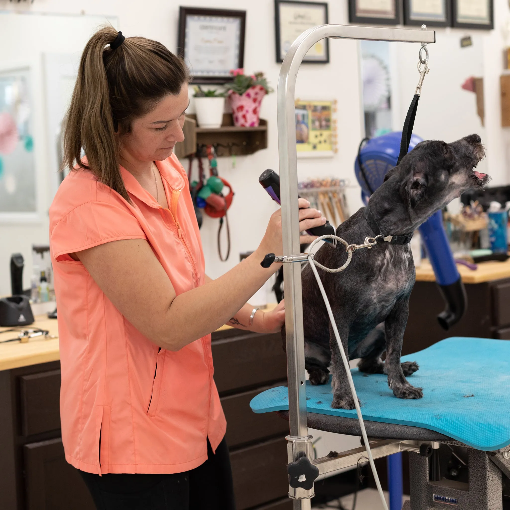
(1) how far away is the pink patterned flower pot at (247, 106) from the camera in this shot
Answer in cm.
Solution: Estimated at 306.1 cm.
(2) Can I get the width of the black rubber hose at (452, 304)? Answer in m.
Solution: 0.047 m
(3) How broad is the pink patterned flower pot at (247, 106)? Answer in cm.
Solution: Around 10.6 cm, I'd say.
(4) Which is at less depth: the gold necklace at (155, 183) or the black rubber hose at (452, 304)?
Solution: The gold necklace is closer.
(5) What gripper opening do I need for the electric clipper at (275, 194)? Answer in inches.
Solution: I'd say 1.8 in.
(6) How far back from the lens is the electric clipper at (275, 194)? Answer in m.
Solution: 1.609 m.
